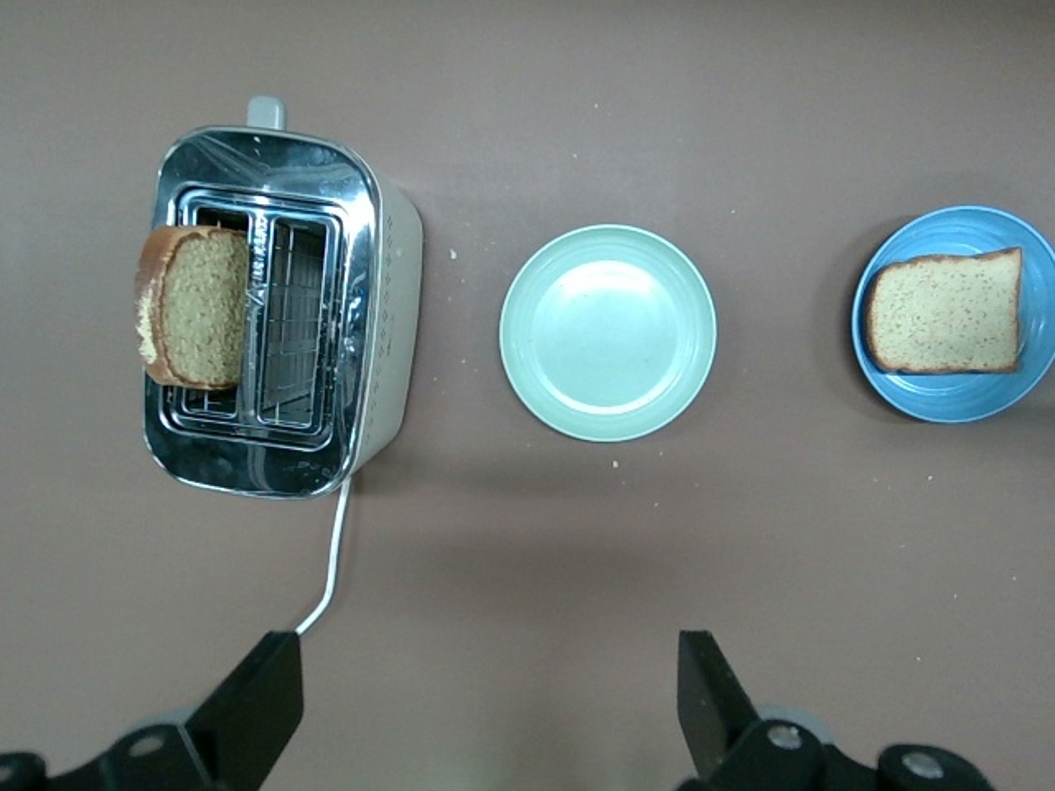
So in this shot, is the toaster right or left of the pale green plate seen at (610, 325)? Left.
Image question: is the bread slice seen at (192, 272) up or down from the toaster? Up.
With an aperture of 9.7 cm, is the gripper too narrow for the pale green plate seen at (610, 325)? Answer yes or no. Yes.
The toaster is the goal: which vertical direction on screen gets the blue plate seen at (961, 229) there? Down.
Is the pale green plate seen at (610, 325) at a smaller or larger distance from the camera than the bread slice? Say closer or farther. Farther.
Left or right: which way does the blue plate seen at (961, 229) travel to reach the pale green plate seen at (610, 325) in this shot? Left.
